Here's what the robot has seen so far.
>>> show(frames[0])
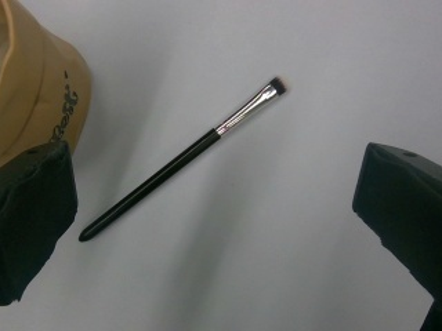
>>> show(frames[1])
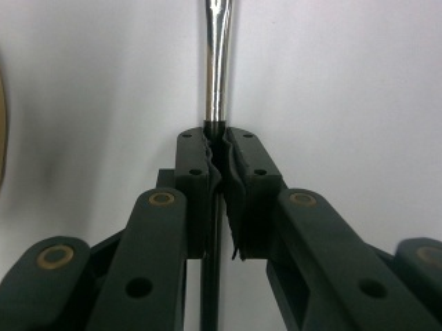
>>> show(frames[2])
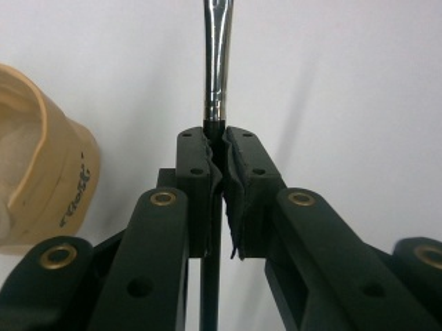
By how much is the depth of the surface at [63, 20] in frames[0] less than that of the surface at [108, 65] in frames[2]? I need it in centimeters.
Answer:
2.9 cm.
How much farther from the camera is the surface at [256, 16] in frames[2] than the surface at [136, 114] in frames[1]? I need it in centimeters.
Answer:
11.5 cm.
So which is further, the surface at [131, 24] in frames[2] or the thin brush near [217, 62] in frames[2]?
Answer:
The surface at [131, 24] in frames[2].
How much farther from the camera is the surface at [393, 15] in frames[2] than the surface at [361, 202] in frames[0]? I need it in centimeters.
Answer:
13.5 cm.
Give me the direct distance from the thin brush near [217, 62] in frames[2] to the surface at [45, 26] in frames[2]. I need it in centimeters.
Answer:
18.3 cm.
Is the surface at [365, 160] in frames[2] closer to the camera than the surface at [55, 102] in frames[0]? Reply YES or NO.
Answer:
NO.
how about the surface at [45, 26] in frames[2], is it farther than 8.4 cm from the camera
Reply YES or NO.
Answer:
YES.
